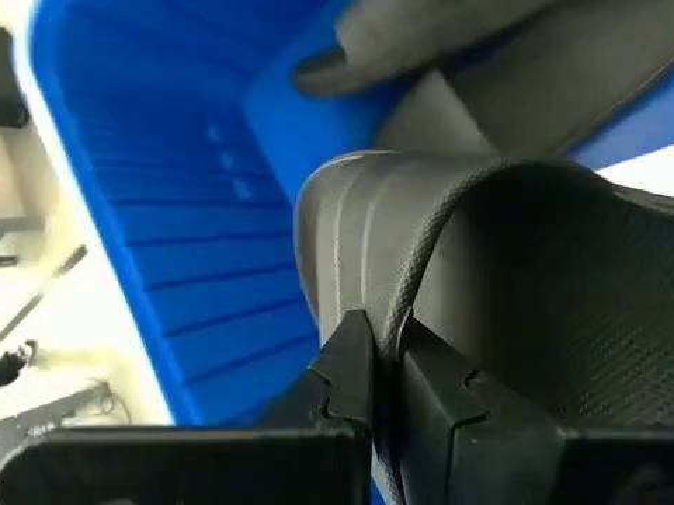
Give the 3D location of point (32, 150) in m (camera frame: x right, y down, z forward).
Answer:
(-1.921, -0.644, 2.892)

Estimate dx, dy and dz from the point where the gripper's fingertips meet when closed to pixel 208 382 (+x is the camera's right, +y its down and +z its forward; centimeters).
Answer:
(-9.3, 6.1, 17.7)

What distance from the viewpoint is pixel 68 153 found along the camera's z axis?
11.94 inches

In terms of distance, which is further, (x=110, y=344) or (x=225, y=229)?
(x=110, y=344)

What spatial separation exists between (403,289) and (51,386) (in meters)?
3.639

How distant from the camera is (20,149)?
2.992 metres

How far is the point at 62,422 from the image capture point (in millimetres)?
2557

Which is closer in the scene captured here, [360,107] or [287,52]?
[360,107]

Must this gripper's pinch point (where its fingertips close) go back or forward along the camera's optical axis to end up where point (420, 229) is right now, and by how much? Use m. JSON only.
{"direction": "back", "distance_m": 0.024}

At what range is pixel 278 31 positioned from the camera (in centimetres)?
42.4

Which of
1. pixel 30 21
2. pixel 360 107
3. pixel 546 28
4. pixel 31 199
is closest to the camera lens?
pixel 546 28

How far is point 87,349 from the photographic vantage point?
273.8cm

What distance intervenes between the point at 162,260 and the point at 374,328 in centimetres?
24.7

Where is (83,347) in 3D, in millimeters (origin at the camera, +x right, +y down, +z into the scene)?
(-1538, 576, 2769)

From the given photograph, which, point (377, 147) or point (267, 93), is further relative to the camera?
point (267, 93)

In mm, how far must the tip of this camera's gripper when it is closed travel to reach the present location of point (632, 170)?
231

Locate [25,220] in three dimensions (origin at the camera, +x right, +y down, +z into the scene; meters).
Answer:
(-1.999, -0.203, 2.940)

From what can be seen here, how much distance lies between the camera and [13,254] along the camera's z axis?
3223 mm

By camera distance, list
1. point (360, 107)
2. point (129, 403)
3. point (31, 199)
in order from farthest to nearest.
1. point (31, 199)
2. point (129, 403)
3. point (360, 107)

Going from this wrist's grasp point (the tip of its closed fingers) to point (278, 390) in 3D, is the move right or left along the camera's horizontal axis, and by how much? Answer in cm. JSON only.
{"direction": "left", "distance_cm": 5.3}

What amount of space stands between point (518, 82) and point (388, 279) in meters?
0.254

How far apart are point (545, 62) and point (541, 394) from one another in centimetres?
22.7

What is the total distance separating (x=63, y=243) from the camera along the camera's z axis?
9.151 ft

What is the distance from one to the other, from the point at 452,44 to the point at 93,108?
25.5 cm

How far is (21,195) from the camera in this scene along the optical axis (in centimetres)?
305.1

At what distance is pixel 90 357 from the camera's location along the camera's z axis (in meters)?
2.724

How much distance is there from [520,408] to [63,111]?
1.151 ft
